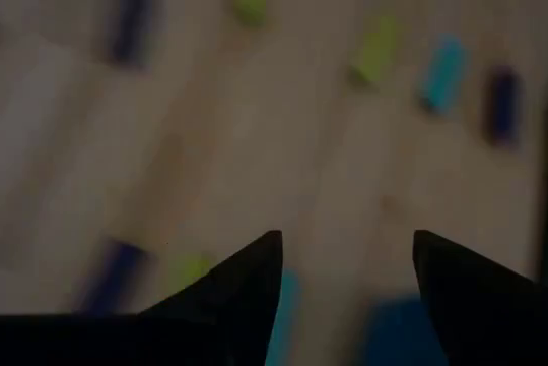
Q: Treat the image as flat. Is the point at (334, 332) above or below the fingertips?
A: Below.
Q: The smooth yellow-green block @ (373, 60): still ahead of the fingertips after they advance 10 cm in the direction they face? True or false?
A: True.
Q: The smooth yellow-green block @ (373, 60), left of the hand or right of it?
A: Right.
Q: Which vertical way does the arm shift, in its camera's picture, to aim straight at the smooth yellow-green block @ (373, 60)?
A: Up.
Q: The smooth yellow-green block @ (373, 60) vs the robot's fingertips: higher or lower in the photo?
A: Higher.
